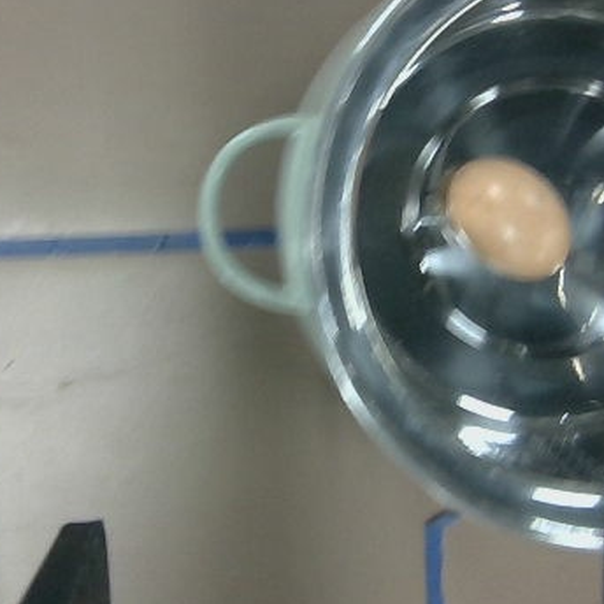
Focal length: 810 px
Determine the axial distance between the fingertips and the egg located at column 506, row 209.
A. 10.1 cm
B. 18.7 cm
B
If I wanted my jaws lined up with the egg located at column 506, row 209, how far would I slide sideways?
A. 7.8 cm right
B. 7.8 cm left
A
